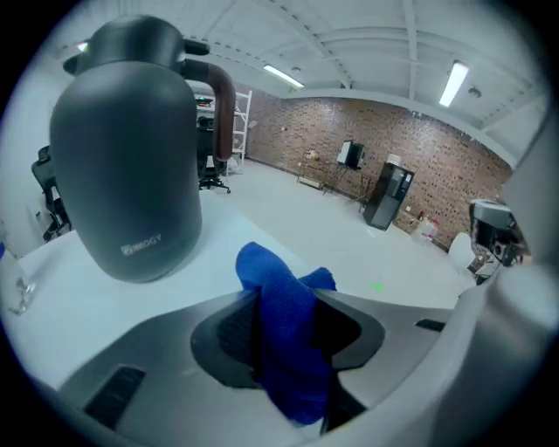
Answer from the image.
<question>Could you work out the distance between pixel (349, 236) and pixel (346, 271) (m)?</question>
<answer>Around 0.70 m.</answer>
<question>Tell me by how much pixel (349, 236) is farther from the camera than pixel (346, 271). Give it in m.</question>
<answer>Around 0.55 m.</answer>
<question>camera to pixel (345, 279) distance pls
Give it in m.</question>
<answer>Around 1.07 m.</answer>
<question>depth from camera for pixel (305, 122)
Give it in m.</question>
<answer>Around 3.48 m.</answer>
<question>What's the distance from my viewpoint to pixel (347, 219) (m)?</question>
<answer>Around 2.13 m.</answer>
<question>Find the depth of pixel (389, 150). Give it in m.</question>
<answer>Around 2.33 m.</answer>
